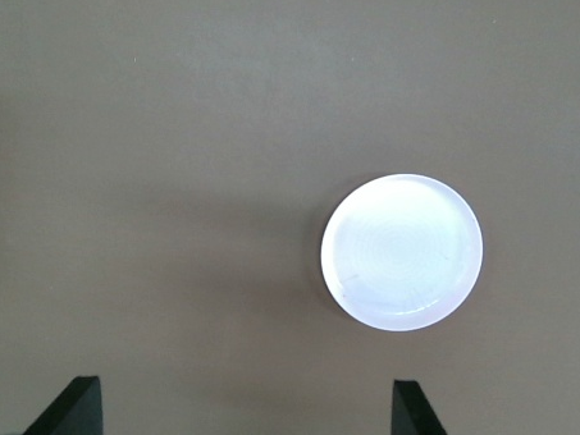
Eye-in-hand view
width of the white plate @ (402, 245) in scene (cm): 19
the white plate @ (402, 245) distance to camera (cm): 58
